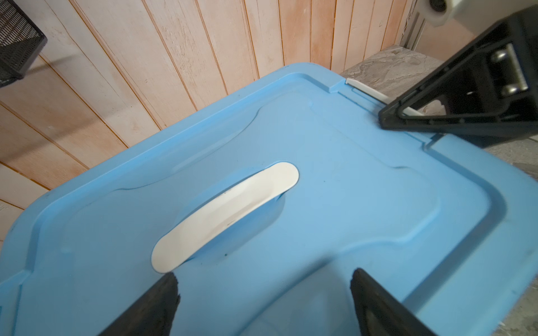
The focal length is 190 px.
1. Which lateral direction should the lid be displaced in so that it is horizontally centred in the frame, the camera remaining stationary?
left
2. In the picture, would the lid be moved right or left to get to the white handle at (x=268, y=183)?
left
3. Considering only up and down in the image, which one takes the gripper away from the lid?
down
